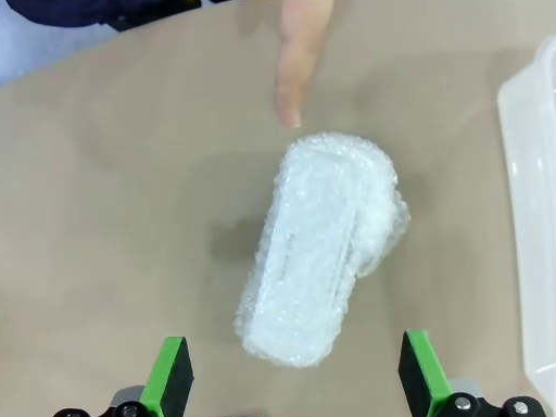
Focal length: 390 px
Tell me the distance from the camera to pixel x=167, y=265. 31.8 centimetres
What's the z-distance of pixel x=447, y=339 from the camera? 32.1 centimetres
What's the distance to pixel x=98, y=337 from the camera position? 32.3 centimetres
Is pixel x=32, y=103 more distant from the camera than 20 centimetres? yep
How far from the camera would you say pixel x=222, y=407 is? 32.7 centimetres
What's the distance to pixel x=121, y=80 from the camera position? 30.8 centimetres
I need to know: is pixel x=140, y=210 over 20 centimetres from the camera? yep
